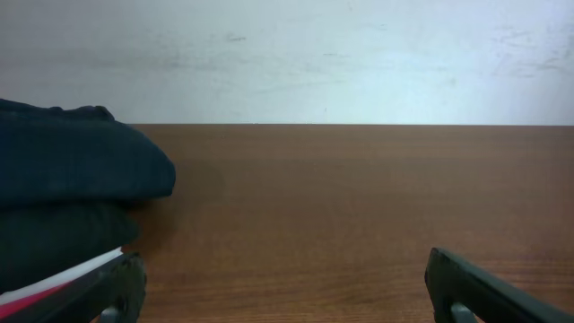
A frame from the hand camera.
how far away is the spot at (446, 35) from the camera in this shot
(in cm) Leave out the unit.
56.7

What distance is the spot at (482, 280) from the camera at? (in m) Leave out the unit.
0.070

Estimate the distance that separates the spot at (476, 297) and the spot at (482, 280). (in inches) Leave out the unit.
0.2

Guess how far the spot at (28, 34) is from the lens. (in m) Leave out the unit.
0.515

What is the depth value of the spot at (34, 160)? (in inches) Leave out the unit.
8.9

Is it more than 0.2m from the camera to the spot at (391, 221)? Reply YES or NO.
YES.

